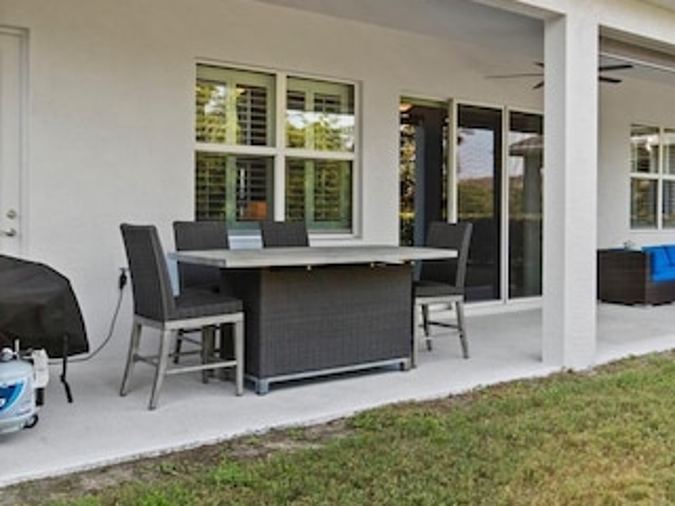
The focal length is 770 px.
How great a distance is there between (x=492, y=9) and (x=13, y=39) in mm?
3651

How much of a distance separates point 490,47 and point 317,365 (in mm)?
4372

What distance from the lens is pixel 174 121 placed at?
6.26m

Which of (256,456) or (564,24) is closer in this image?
(256,456)

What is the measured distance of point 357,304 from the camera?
538cm

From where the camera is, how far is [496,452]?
12.7ft

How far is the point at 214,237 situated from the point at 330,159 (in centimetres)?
185

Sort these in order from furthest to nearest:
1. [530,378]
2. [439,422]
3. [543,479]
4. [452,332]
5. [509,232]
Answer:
[509,232], [452,332], [530,378], [439,422], [543,479]

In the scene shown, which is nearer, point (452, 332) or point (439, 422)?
point (439, 422)

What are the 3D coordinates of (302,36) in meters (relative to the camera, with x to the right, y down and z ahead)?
(-0.32, -1.99, 7.01)

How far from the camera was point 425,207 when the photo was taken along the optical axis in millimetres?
8348

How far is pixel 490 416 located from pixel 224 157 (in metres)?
3.37

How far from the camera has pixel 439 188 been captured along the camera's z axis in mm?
8435

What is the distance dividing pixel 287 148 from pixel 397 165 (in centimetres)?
131

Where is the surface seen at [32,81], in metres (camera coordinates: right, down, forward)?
(-2.21, -1.25, 5.58)

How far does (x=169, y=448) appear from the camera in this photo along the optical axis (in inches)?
154

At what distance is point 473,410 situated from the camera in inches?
183

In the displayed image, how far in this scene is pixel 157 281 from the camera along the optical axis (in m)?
4.55

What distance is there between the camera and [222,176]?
6670 mm

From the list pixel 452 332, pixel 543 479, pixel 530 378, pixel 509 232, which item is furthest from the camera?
pixel 509 232

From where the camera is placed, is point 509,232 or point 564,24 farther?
point 509,232

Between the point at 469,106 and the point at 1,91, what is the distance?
5011mm

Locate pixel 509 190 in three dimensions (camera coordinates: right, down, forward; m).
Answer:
(2.08, -0.76, 9.21)
